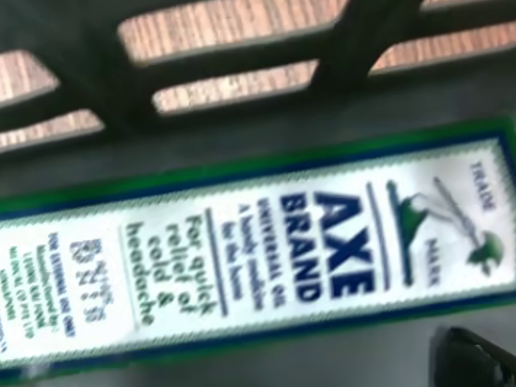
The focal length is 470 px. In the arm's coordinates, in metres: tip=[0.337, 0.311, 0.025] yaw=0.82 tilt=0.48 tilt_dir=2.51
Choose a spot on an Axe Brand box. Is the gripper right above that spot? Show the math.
Axe Brand box: at (255, 253)
Where the gripper would land: (194, 345)
Gap right in the picture: about 0.011 m
Gap up in the picture: about 0.023 m
Picture right, in the arm's axes = (cos(yaw), sin(yaw)) = (cos(0.82), sin(0.82)) = (0.682, 0.731)
Picture up, in the arm's axes = (-sin(yaw), cos(yaw)) = (-0.731, 0.682)
Move = gap right * picture right + gap up * picture up = 0.011 * (0.682, 0.731) + 0.023 * (-0.731, 0.682) = (-0.009, 0.024) m
Goal = tip + move = (0.337, 0.311) + (-0.009, 0.024) = (0.328, 0.335) m
Distance to move = sqrt((-0.009)^2 + 0.024^2) = 0.026 m
Lined up (within 0.02 m)? 0.026 >= 0.02, so no
